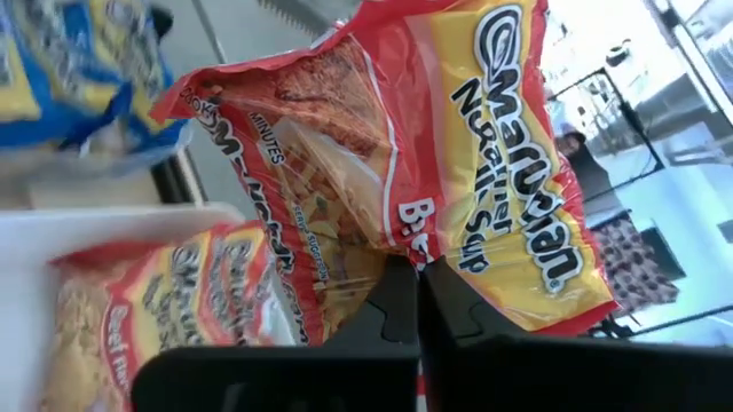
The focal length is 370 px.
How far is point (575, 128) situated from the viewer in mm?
2895

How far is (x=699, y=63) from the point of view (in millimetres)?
2500

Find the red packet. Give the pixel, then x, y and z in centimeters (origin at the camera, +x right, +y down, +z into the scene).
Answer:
[394,247], at (0.6, 1.1, 10.0)

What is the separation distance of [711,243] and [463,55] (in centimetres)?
346.2

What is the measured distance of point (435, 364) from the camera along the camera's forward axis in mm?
74

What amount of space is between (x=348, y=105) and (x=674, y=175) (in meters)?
3.384

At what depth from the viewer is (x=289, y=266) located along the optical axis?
0.112 m

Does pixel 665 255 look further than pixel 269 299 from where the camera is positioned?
Yes

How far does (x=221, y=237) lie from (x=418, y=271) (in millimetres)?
205

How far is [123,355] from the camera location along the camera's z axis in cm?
20.4

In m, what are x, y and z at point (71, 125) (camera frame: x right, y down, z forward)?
(-0.186, -0.051, 0.224)

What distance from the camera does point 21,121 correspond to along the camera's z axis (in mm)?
194

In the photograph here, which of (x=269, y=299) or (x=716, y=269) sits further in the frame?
(x=716, y=269)

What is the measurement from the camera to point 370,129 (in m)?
0.102

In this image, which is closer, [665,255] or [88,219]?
[88,219]

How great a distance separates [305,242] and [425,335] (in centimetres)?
4.6

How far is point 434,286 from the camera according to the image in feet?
0.266

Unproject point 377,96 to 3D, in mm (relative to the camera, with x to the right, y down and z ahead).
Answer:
(1, -32, 105)
